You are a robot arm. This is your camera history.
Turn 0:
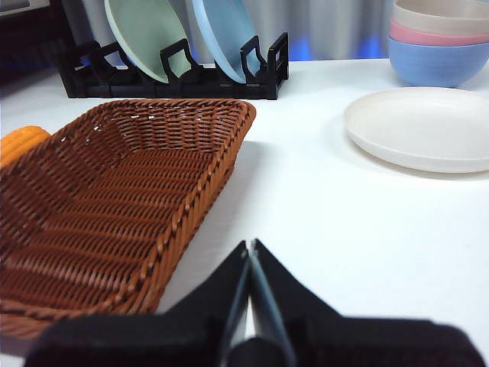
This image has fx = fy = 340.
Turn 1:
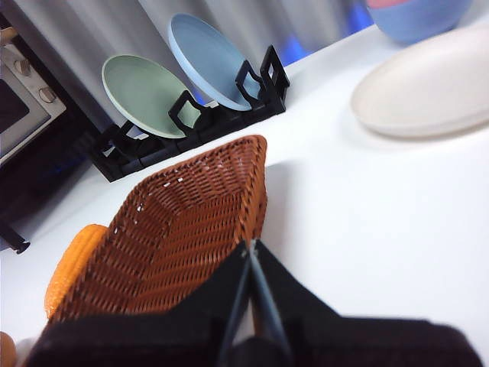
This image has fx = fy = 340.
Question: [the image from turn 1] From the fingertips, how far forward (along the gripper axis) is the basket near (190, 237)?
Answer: Depth-wise, along the approach, the basket near (190, 237) lies in front of the fingers by 23.4 cm.

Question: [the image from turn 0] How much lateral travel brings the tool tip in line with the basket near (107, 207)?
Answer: The lateral offset of the basket near (107, 207) from the gripper fingertips is 13.5 cm left.

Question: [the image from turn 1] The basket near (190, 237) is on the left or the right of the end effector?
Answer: The basket near (190, 237) is positioned to the gripper's left.

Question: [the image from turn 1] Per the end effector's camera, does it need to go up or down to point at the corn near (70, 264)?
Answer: To face the corn near (70, 264) head-on, the arm should shift in its camera frame down.

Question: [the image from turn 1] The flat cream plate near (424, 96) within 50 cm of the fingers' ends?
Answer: yes

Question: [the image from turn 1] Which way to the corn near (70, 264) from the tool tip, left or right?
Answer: Relative to my fingers, the corn near (70, 264) is on my left.

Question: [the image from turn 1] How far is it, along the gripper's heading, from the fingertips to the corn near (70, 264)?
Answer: The fingertips would draw level with the corn near (70, 264) after a forward move of 23.4 cm.

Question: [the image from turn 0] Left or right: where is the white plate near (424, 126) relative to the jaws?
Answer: Relative to my fingers, the white plate near (424, 126) is on my right.

